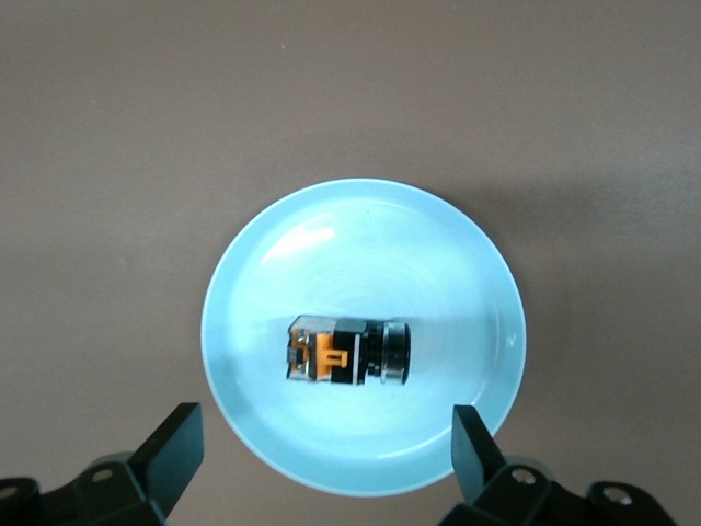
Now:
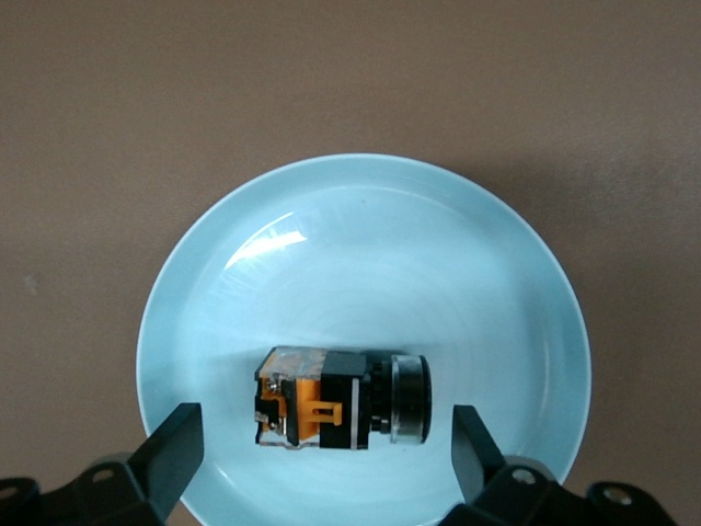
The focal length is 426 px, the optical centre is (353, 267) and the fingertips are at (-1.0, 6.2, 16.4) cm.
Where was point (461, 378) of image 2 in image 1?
[436, 342]
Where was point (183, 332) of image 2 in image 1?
[235, 303]
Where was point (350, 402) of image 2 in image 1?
[353, 351]
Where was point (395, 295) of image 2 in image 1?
[389, 280]
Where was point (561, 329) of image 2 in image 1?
[508, 311]
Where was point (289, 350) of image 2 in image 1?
[311, 317]
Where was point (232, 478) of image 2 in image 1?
[265, 412]
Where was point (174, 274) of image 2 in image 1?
[230, 261]
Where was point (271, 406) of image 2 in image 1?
[298, 353]
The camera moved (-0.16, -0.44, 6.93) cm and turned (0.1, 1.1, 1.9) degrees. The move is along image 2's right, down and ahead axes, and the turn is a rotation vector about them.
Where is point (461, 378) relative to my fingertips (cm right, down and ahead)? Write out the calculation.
In image 1: (436, 342)
Lens distortion: small
Without the rotation = (436, 342) rotated by (-0.1, -1.1, -1.9) degrees = (430, 340)
Shift in y = 340 - 378 = -38 px
Pixels from centre = 340 - 267 = 73 px
Depth = (focal length * move down - pixels from centre * move ahead) / shift = (426 * (-0.44) - 73 * 6.93) / (-38) = (-187.44 - 505.89) / (-38) = -693.33 / (-38) = 18.2 cm
Right of the camera = (x - centre x) * depth / focal length = (461 - 353) * 18.2 / 426 = 4.6 cm
Down from the camera = (y - centre y) * depth / focal length = (378 - 267) * 18.2 / 426 = 4.7 cm
From the fingertips = (right, down, depth) - fingertips = (4.6, 4.7, 18.2) - (-1.0, 6.2, 16.4) = (5.6, -1.5, 1.8) cm
Between the fingers? no
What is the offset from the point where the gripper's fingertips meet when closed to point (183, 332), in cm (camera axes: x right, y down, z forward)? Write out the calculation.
In image 1: (235, 303)
Lens distortion: small
Without the rotation = (235, 303) rotated by (-0.1, -1.1, -1.9) degrees = (227, 308)
Shift in x = 227 - 183 = 44 px
Pixels from centre = 227 - 353 = -126 px
Depth = (focal length * move right - pixels from centre * move ahead) / shift = (426 * (-0.16) - (-126) * 6.93) / 44 = (-68.16 - (-873.18)) / 44 = 805.02 / 44 = 18.3 cm
Right of the camera = (x - centre x) * depth / focal length = (183 - 353) * 18.3 / 426 = -7.3 cm
Down from the camera = (y - centre y) * depth / focal length = (332 - 267) * 18.3 / 426 = 2.8 cm
From the fingertips = (right, down, depth) - fingertips = (-7.3, 2.8, 18.3) - (-1.0, 6.2, 16.4) = (-6.3, -3.4, 1.9) cm
Between the fingers? no
